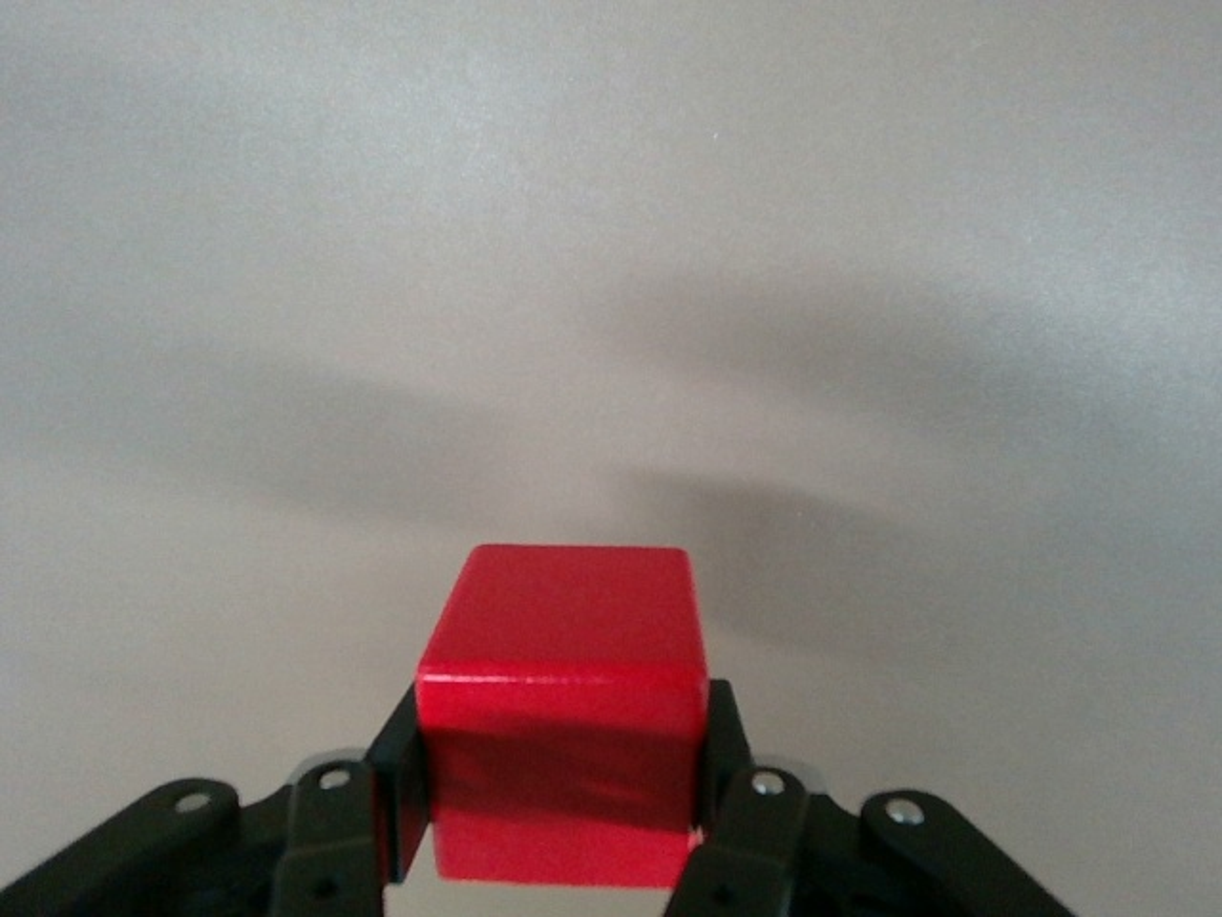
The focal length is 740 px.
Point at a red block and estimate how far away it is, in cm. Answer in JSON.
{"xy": [556, 711], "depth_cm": 12.2}
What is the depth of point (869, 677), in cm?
29.6
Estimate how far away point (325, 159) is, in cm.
25.6
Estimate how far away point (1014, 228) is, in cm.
24.3
